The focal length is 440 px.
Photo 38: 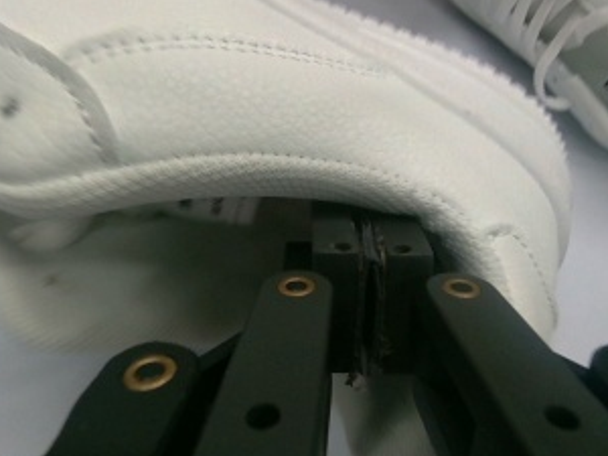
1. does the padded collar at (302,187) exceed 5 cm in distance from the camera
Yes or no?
yes
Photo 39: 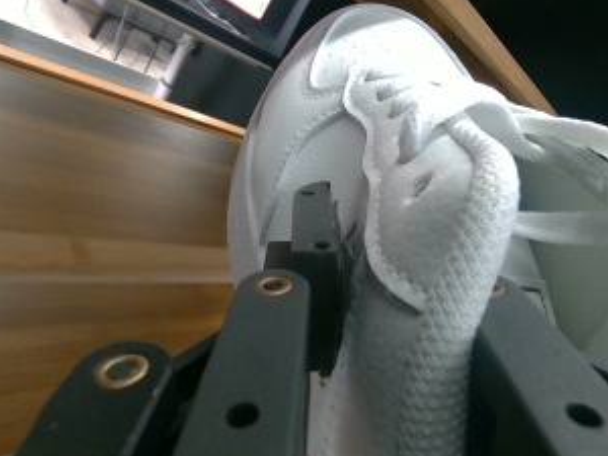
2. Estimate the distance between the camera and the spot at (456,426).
6.8 cm
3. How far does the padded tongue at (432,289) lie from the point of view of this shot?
7.2 cm
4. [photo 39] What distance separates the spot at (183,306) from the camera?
49.1 cm
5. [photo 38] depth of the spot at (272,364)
6.1 cm
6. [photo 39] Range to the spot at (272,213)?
13.7 cm
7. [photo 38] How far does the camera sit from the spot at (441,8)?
28.8 cm
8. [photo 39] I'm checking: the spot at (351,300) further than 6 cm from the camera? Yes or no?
yes
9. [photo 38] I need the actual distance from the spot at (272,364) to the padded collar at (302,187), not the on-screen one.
4.2 cm
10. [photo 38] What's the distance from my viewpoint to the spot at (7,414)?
13.4 cm
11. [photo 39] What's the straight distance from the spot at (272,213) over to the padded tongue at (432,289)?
7.4 cm
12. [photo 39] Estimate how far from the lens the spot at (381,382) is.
7.5 cm
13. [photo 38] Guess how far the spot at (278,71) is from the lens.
9.0 cm
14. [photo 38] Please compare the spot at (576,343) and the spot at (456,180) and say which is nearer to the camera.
the spot at (456,180)
